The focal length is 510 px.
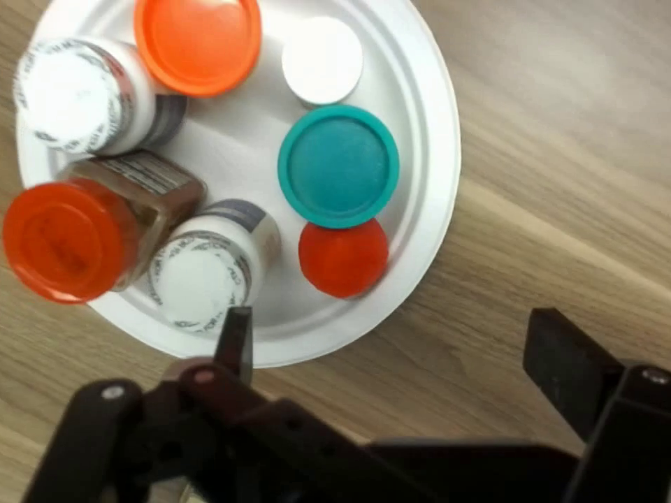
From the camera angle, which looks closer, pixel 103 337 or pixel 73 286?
pixel 73 286

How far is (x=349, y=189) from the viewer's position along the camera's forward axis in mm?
224

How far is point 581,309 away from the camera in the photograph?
291mm

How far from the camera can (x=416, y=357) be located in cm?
30.0

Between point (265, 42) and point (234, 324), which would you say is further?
point (265, 42)

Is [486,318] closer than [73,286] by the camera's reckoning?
No

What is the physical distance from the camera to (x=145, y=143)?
21.9cm

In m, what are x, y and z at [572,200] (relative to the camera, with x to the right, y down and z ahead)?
(0.121, -0.026, 0.274)

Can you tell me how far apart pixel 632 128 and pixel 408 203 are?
113 millimetres

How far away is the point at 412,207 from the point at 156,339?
156 millimetres

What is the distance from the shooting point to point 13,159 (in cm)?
27.0

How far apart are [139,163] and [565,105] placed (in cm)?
20.7

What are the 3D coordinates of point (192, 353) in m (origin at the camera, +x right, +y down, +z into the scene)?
(-0.080, 0.057, 0.280)

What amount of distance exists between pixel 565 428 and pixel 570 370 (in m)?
0.201

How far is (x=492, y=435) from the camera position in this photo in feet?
1.029

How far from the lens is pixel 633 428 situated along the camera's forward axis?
95 mm

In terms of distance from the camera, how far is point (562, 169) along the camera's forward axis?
27.0cm
